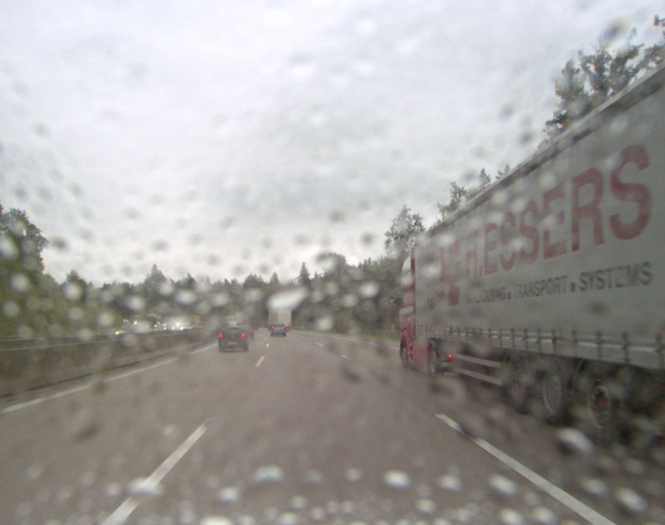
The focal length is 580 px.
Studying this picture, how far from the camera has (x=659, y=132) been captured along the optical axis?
19.4 ft

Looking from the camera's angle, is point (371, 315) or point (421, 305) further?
point (371, 315)

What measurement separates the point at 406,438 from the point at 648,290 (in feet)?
10.7

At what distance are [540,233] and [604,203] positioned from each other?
5.91 ft

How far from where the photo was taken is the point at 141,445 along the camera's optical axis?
275 inches

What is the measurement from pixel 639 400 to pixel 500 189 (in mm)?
5139

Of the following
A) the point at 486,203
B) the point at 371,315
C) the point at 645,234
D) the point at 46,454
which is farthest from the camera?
the point at 371,315

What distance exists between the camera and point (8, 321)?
6405 centimetres

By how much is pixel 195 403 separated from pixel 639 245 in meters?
8.07

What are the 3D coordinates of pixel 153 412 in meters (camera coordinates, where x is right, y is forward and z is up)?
(-3.14, 9.68, -2.60)

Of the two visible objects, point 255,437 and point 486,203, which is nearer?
point 255,437

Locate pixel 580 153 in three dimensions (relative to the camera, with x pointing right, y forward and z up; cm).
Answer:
(307, 754, 130)

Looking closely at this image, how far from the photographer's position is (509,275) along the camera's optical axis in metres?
9.86

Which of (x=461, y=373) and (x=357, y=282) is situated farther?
(x=357, y=282)

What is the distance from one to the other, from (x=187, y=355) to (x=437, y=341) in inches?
668

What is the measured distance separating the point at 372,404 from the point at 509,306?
2973 millimetres

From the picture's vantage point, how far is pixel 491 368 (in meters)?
13.8

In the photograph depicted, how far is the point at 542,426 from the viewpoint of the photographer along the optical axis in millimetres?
8104

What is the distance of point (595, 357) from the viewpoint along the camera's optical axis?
6871 millimetres

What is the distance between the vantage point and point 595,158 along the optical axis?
23.4 ft

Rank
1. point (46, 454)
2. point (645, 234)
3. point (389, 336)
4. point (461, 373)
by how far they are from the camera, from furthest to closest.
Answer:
point (389, 336) > point (461, 373) > point (46, 454) > point (645, 234)

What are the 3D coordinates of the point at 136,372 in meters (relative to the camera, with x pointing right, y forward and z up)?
(-6.38, 18.08, -3.56)

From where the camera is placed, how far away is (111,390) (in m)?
13.5
